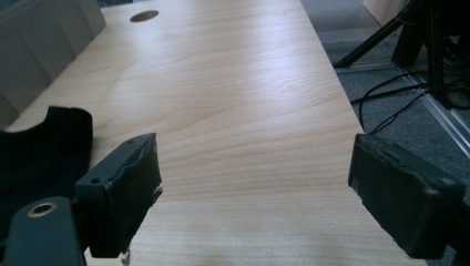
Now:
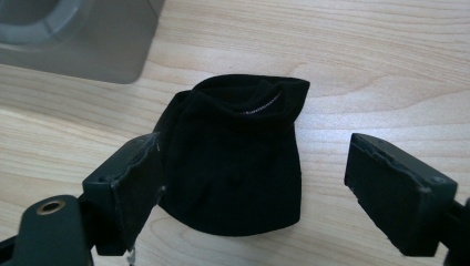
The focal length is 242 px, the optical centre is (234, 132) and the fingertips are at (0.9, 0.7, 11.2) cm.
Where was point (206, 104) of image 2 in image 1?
out of view
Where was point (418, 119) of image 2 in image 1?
[196, 131]
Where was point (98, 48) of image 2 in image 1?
out of view
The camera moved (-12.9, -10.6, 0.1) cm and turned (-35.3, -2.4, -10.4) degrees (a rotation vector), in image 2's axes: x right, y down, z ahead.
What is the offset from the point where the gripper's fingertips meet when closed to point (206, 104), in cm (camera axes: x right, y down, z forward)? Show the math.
Same point in image 1: out of view, so can't triangulate
Estimated depth: about 13.4 cm
Right of the camera = (x - centre x) * depth / focal length = (206 - 234) * 13.4 / 242 = -1.6 cm
Down from the camera = (y - centre y) * depth / focal length = (104 - 132) * 13.4 / 242 = -1.6 cm
From the fingertips = (right, down, depth) - fingertips = (-1.6, -1.6, 13.4) - (0.9, 0.7, 11.2) = (-2.5, -2.3, 2.2) cm
If I closed now, would that point be between the fingertips? no
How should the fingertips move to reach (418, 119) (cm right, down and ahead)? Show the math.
Same point in image 1: (196, 131)
Lens distortion: small
Without the rotation = (196, 131) rotated by (35.3, 2.4, 10.4) degrees = (216, -48)
Parallax in x = 216 - 418 = -202 px
Pixels from centre = 216 - 234 = -18 px
Depth = (focal length * move right - pixels from centre * move ahead) / parallax = (242 * (-12.9) - (-18) * 0.1) / (-202) = (-3121.8 - (-1.8)) / (-202) = -3120 / (-202) = 15.4 cm
Right of the camera = (x - centre x) * depth / focal length = (418 - 234) * 15.4 / 242 = 11.7 cm
Down from the camera = (y - centre y) * depth / focal length = (119 - 132) * 15.4 / 242 = -0.8 cm
From the fingertips = (right, down, depth) - fingertips = (11.7, -0.8, 15.4) - (0.9, 0.7, 11.2) = (10.8, -1.5, 4.2) cm
If I closed now, would that point be between the fingertips? no
